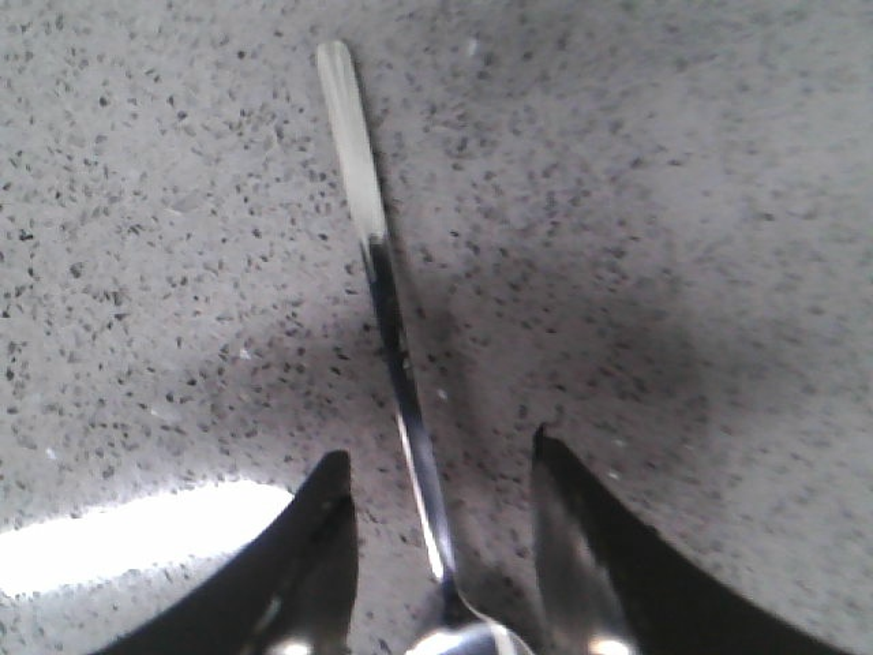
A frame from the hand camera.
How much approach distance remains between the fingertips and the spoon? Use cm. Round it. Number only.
3
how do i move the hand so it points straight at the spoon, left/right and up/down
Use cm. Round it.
right 0 / down 7
